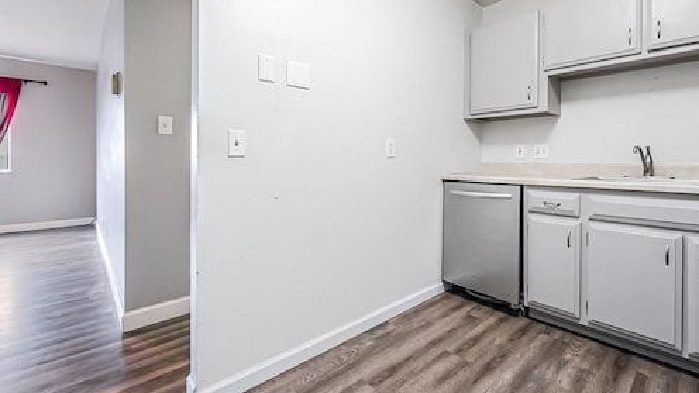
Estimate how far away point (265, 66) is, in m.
1.56
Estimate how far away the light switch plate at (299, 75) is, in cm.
168.3
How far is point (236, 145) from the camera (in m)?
1.47
